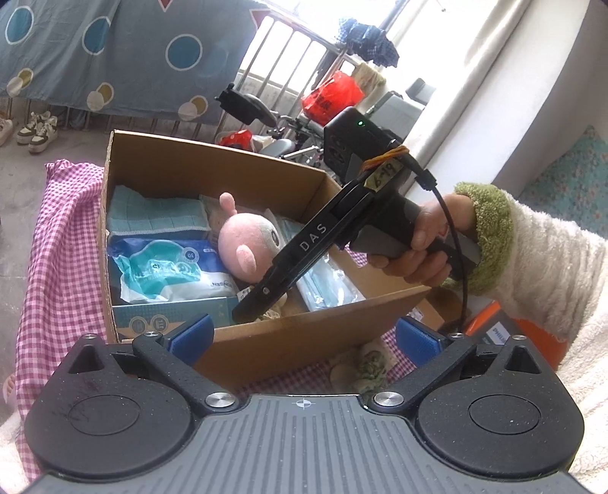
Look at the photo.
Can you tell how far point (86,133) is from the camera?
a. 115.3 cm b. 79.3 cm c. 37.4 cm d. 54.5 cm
a.
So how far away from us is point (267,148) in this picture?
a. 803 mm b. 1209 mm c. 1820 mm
b.
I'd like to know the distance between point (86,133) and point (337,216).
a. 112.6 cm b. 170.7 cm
b.
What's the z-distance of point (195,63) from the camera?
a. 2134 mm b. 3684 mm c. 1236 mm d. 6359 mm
c.
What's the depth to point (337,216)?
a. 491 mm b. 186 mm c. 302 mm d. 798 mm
b.
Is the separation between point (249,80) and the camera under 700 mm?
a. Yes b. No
b.
